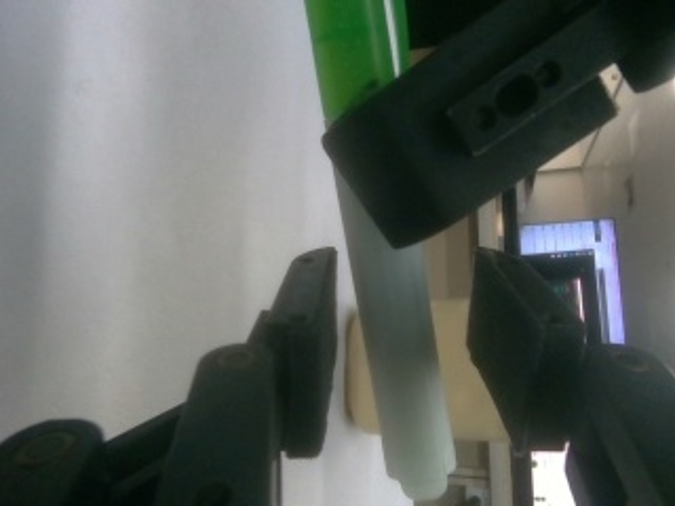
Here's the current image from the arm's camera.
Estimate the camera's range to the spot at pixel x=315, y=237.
264 millimeters

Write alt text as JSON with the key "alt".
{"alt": "Close-up of black gripper parts around a green and frosted white tube, with a screen behind"}

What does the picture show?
A green and whitish tube-like object sits between dark gripper parts, with a pale surface on one side and lit screens in the background.

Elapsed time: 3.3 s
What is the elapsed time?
The elapsed time is 3.3 s.

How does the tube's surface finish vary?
The green part looks glossy and translucent, while the whitish part looks frosted and matte.

